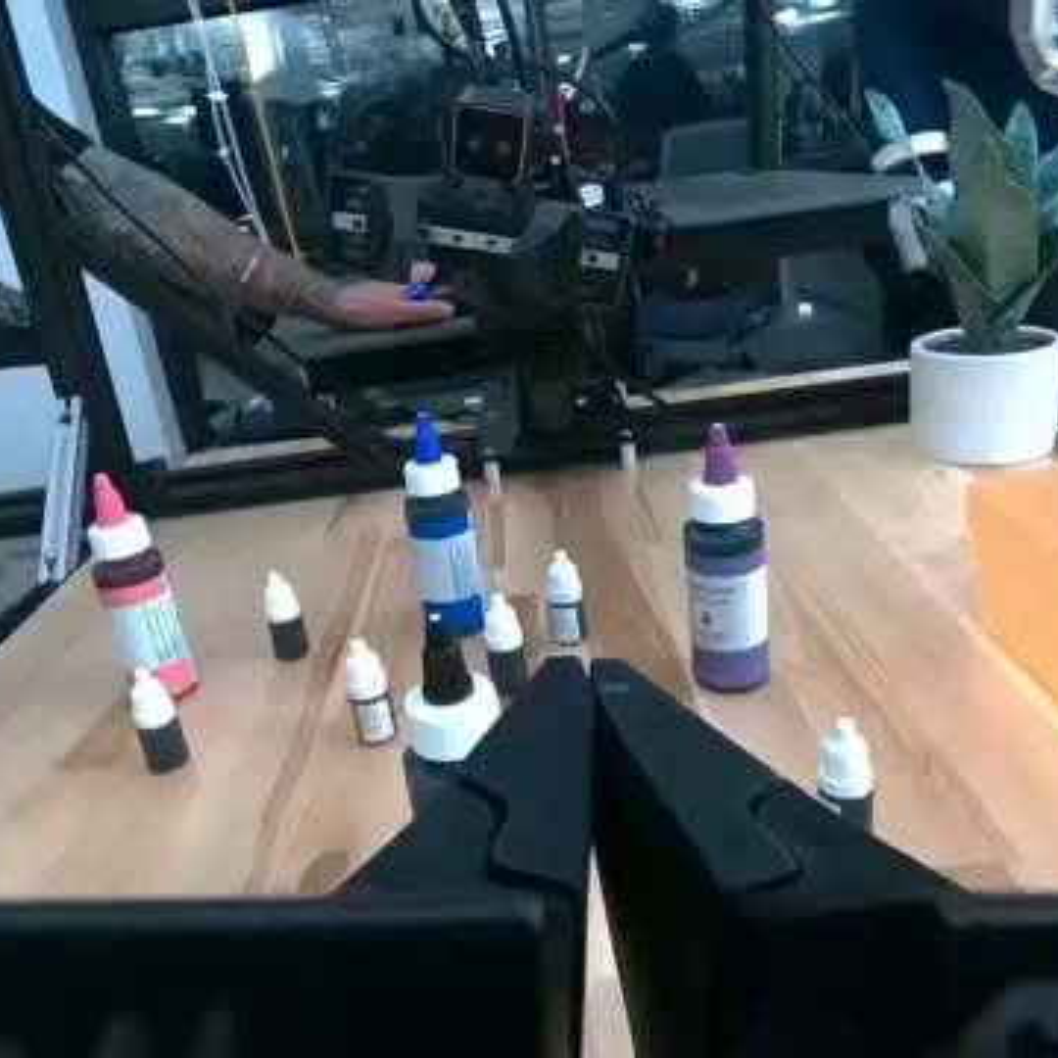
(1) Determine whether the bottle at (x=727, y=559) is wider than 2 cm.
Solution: Yes.
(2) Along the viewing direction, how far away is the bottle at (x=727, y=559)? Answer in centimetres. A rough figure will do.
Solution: About 40 cm.
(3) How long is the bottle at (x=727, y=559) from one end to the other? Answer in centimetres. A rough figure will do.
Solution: Around 12 cm long.
